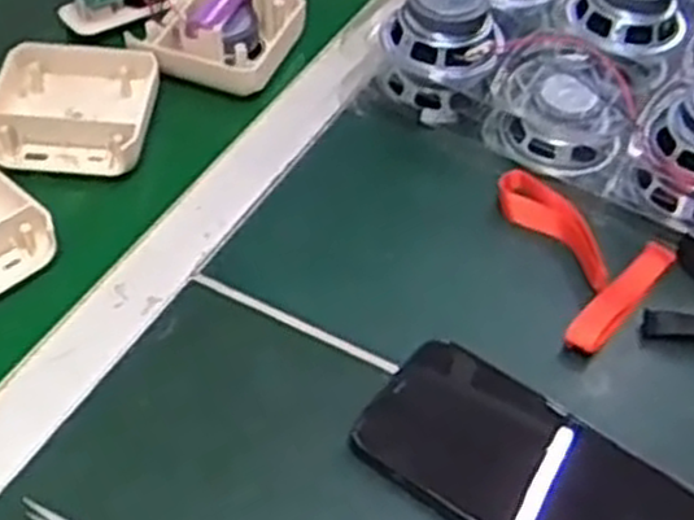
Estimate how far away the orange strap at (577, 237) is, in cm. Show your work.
Endpoints: (498, 181), (670, 271)
Actual span ≈ 10.7 cm
Apparent span = √((670 - 498)² + (271 - 181)²) = 194 px
Focal length ≈ 990 px
Depth = focal length · actual span / apparent span = 990 · 10.7 / 194 = 54.6 cm
